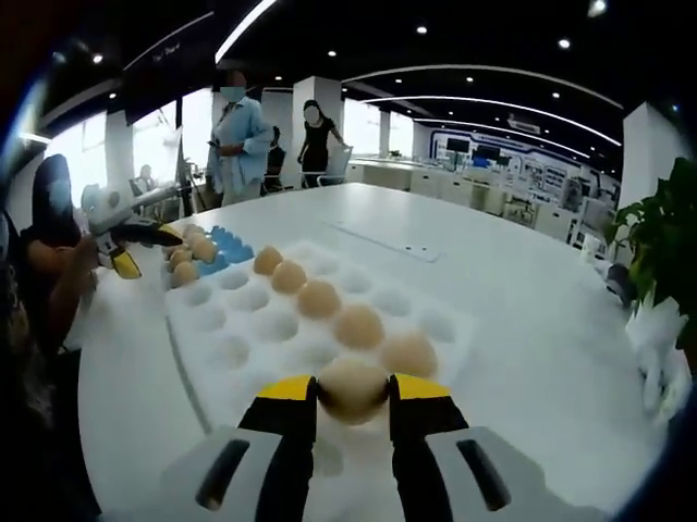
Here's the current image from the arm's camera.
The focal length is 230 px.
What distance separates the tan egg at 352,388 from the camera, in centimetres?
about 10.1 cm
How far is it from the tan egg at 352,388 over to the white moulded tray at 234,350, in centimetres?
about 12.2 cm
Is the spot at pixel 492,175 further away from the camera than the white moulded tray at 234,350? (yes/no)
yes
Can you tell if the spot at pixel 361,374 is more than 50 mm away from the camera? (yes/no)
yes
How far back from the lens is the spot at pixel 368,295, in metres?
about 0.244 m
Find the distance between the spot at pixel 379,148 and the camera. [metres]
about 5.881 m
